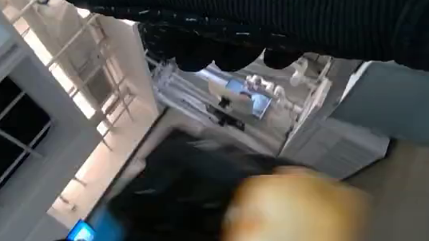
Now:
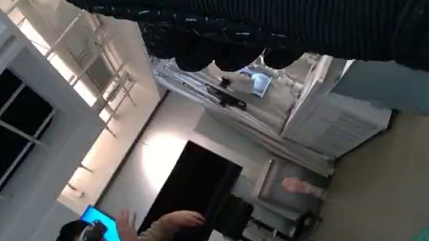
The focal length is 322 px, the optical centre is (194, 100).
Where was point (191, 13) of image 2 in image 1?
on the gripper
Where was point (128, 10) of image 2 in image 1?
on the gripper
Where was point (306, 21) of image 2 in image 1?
on the gripper
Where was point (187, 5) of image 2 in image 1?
on the gripper
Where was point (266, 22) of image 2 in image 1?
on the gripper
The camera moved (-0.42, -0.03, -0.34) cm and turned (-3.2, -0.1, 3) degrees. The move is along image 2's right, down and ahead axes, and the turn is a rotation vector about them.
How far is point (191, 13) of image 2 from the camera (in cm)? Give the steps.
In image 1: it moves with the camera, so can't triangulate
Depth ≈ 7.5 cm
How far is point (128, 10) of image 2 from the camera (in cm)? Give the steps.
In image 1: it moves with the camera, so can't triangulate
Depth ≈ 8.3 cm
